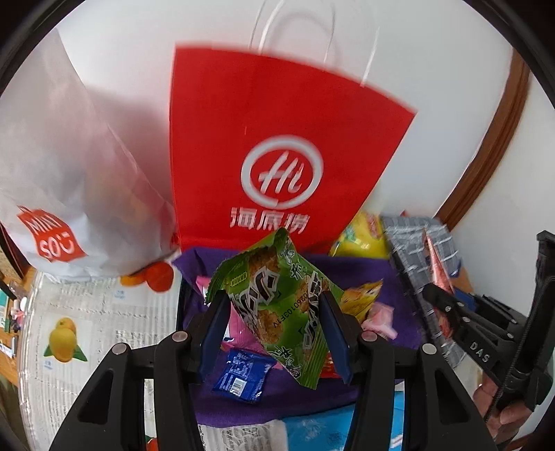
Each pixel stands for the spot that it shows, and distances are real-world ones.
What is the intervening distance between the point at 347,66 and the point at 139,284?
410 millimetres

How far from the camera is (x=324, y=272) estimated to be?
1.028 feet

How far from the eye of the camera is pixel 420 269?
35.7 centimetres

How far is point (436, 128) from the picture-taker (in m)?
0.288

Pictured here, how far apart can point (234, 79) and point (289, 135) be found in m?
0.070

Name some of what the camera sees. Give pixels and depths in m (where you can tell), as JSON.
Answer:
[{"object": "green snack packet", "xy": [277, 298], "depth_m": 0.098}, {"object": "white Miniso plastic bag", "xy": [62, 180]}, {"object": "red paper bag", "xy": [273, 146], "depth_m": 0.180}, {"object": "yellow packet", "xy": [360, 298], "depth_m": 0.255}, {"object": "purple cloth", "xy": [350, 273], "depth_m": 0.325}, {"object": "blue packet", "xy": [240, 376], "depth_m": 0.185}]

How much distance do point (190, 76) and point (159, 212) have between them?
181mm

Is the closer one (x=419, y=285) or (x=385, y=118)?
(x=385, y=118)

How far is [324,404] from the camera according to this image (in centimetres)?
17.1

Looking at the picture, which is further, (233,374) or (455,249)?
(455,249)

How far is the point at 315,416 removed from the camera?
0.146 meters

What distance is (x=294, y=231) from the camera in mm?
270

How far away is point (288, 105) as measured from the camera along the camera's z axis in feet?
0.491

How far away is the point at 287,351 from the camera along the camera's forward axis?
9.9 centimetres

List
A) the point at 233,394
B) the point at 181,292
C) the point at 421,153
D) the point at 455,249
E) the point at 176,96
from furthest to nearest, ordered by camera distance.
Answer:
the point at 455,249, the point at 421,153, the point at 181,292, the point at 233,394, the point at 176,96

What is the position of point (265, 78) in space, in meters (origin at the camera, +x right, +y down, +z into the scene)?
(-0.006, -0.125, 0.128)

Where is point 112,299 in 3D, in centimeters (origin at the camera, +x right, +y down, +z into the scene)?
(-21.2, 7.7, 21.4)

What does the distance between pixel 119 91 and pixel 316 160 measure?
26.4 centimetres
